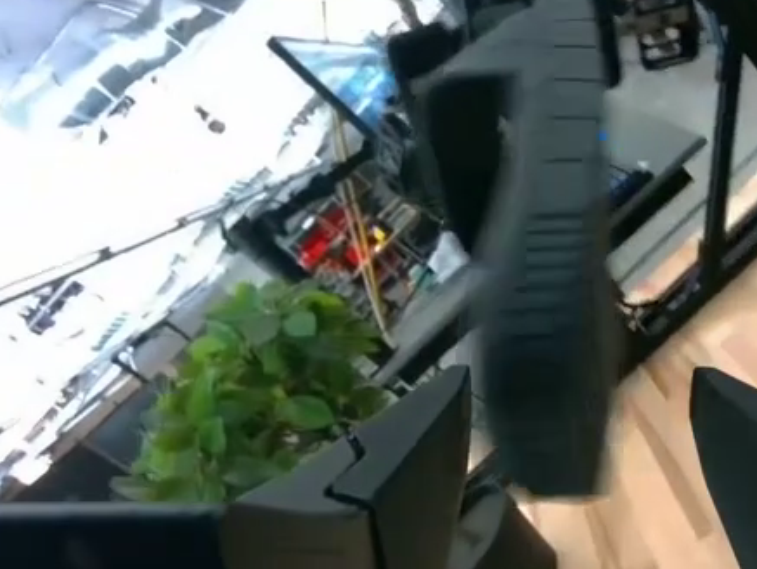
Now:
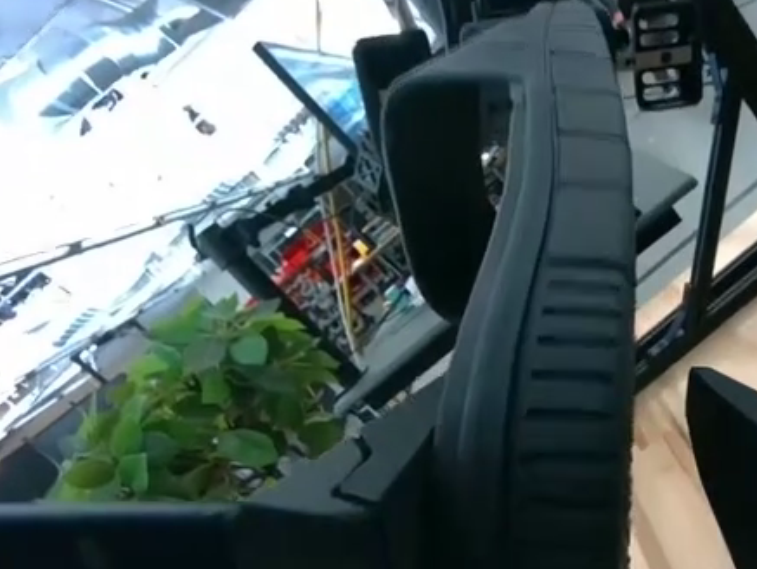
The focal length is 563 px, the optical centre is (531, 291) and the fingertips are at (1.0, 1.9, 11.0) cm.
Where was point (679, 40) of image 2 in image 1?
[677, 1]
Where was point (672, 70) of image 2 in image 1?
[673, 30]
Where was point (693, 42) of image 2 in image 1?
[689, 2]
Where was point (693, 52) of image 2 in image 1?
[689, 12]
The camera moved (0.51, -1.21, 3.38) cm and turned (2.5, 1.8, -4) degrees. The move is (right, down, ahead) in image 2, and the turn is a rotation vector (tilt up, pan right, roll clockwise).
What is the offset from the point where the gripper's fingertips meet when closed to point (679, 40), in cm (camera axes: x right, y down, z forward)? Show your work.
Same point in image 1: (677, 1)
Lens distortion: small
Without the rotation = (677, 1) rotated by (-2.5, -1.8, 4) degrees = (674, 43)
Parallax in x = 674 - 679 = -5 px, too small to triangulate
Depth by eye: about 30.4 cm
Right of the camera = (x - centre x) * depth / focal length = (679 - 531) * 30.4 / 563 = 8.0 cm
Down from the camera = (y - centre y) * depth / focal length = (40 - 291) * 30.4 / 563 = -13.6 cm
Offset = (right, down, depth) - fingertips = (8.0, -13.6, 30.4) - (1.0, 1.9, 11.0) = (7.0, -15.5, 19.4) cm
Would closing now pinch that exact spot? no
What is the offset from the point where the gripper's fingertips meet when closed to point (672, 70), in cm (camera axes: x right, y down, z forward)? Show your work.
Same point in image 1: (673, 30)
Lens distortion: small
Without the rotation = (673, 30) rotated by (-2.5, -1.8, 4) degrees = (668, 71)
Parallax in x = 668 - 672 = -4 px, too small to triangulate
Depth by eye: about 31.1 cm
Right of the camera = (x - centre x) * depth / focal length = (672 - 531) * 31.1 / 563 = 7.8 cm
Down from the camera = (y - centre y) * depth / focal length = (70 - 291) * 31.1 / 563 = -12.2 cm
Offset = (right, down, depth) - fingertips = (7.8, -12.2, 31.1) - (1.0, 1.9, 11.0) = (6.8, -14.1, 20.1) cm
Would closing now pinch that exact spot? no
